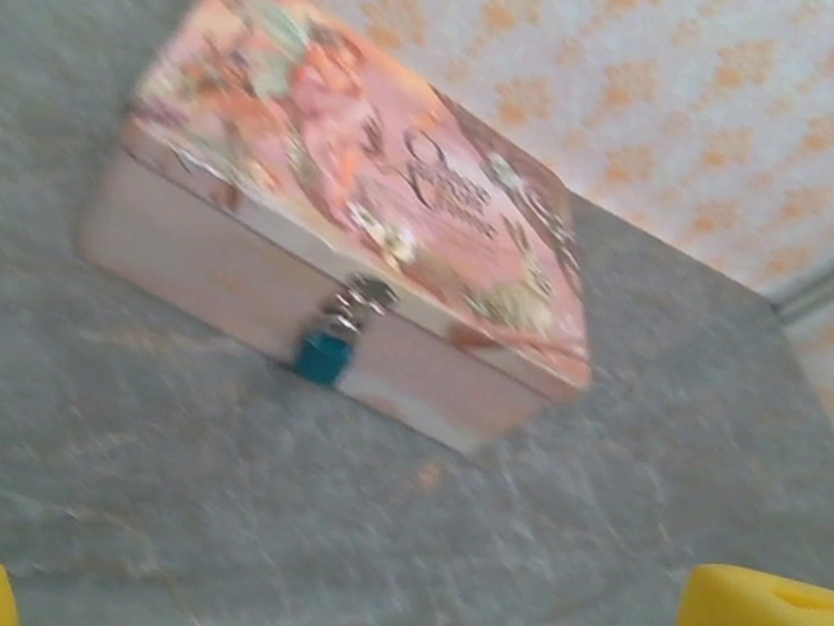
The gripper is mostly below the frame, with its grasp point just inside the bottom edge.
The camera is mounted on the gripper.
**Compute the left/right, up/down and forward/back components of the move to the tin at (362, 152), in the hand frame. Use mm. Positive means right and up and forward.**
8, 13, 266

**Please estimate how far the padlock lies ahead of the gripper tips along its pointing axis. Use mm.**
211

**By how much, and which way, is the padlock off to the side of the gripper (mm)? Positive means right.**
-7

